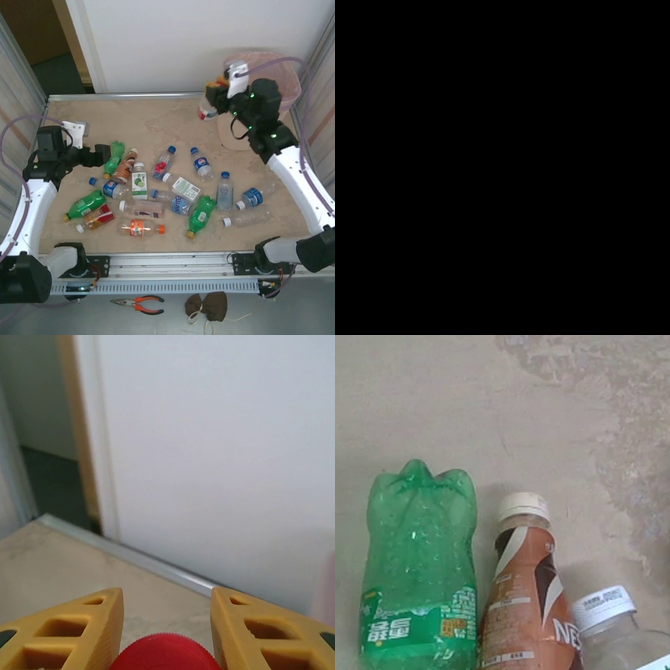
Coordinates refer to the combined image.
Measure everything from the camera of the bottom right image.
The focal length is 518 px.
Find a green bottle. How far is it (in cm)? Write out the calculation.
Position in the image: (419, 608)
Edges: (359, 620), (477, 620)
Apparent span = 477 - 359 = 118 px
Real span: about 5.9 cm
Depth = focal length * real span / apparent span = 518 * 5.9 / 118 = 25.9 cm
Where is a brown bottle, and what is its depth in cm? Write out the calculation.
Position in the image: (529, 648)
Edges: (481, 642), (577, 633)
Apparent span = sqrt((577 - 481)^2 + (642 - 633)^2) = 96 px
Real span: about 5.1 cm
Depth = focal length * real span / apparent span = 518 * 5.1 / 96 = 27.5 cm
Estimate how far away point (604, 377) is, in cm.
43.1
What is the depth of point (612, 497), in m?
0.379
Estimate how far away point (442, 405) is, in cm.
38.0
